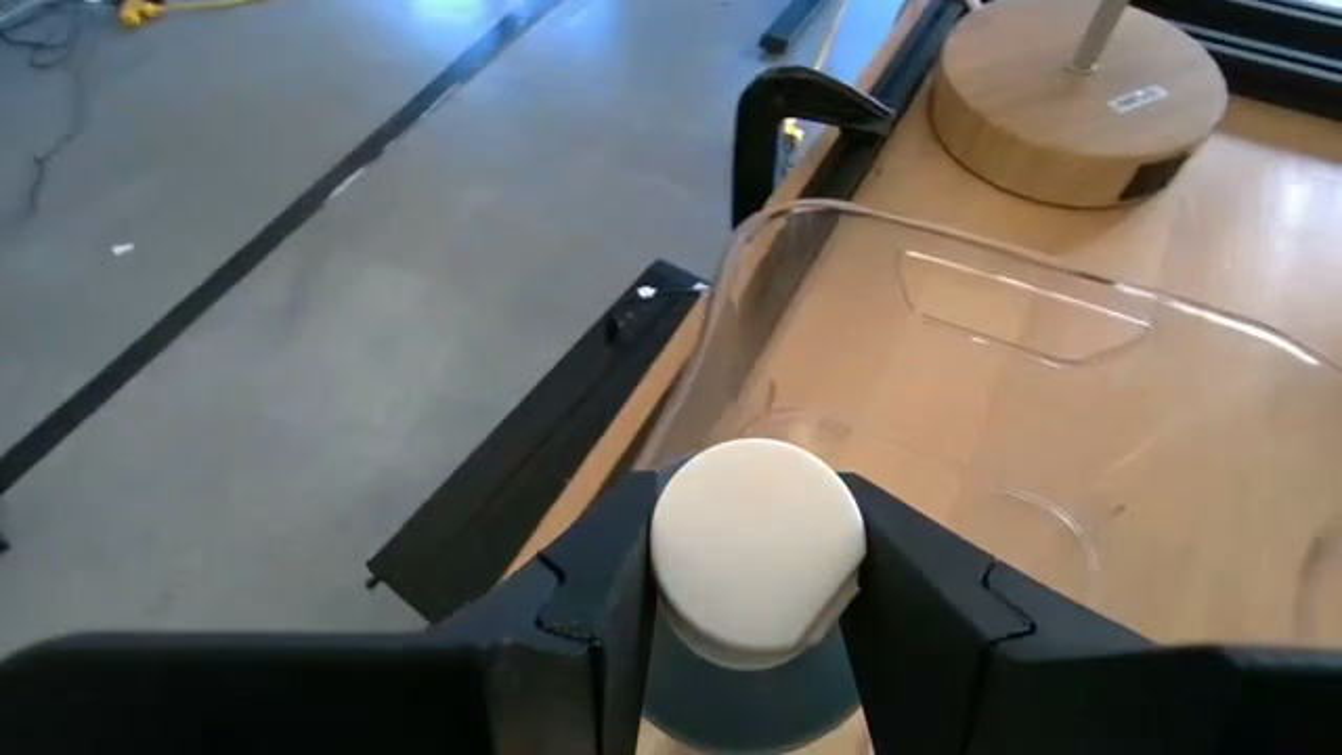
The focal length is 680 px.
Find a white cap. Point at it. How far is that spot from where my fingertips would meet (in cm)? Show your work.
Where the fingertips would meet: at (740, 502), depth ≈ 11.0 cm
White cap: at (758, 516), depth ≈ 8.5 cm
Forward = object depth − fingertip depth = 8.5 − 11.0 = -2.5 cm
Right of the fingertips ≈ 0.0 cm
Down from the fingertips ≈ -0.2 cm
Total distance = √(forward² + right² + down²) = √((-2.5)² + 0.0² + (-0.2)²) = 2.5 cm
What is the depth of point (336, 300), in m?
1.414
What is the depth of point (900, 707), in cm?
7.7
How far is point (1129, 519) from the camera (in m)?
0.261
